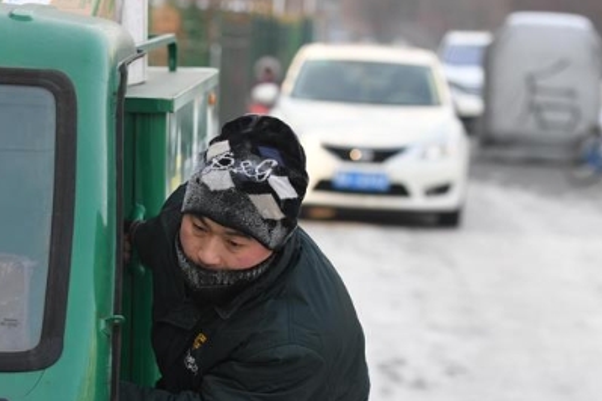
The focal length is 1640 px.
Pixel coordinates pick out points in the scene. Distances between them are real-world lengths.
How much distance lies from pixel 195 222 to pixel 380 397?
5.63 metres

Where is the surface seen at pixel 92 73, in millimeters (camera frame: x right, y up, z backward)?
(-464, 285, -3651)

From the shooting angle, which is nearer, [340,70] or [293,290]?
[293,290]

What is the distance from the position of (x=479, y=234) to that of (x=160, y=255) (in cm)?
1272

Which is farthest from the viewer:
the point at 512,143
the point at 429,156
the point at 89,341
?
the point at 512,143

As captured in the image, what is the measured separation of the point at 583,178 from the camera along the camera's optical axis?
2350 centimetres

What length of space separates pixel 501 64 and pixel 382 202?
34.0 feet

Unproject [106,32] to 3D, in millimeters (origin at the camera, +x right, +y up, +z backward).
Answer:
(-453, 392, -3811)

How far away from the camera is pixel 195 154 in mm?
5160

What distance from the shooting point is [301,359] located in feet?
11.8

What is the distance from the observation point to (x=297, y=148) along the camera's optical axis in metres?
3.76

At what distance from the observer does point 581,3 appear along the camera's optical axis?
201ft

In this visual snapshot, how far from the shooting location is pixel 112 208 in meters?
3.68

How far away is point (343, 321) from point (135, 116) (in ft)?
2.66

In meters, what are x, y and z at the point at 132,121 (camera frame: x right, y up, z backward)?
(-0.43, 0.20, -4.13)

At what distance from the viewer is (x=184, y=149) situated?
4784 millimetres

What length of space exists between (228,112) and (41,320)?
22491 mm

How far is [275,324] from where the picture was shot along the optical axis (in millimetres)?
3603

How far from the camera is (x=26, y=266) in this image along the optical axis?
11.8 ft

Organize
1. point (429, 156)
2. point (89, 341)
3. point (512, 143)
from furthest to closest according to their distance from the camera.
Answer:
point (512, 143) > point (429, 156) > point (89, 341)

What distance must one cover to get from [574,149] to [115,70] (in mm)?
22914

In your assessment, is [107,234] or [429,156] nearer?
[107,234]

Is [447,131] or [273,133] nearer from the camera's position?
[273,133]
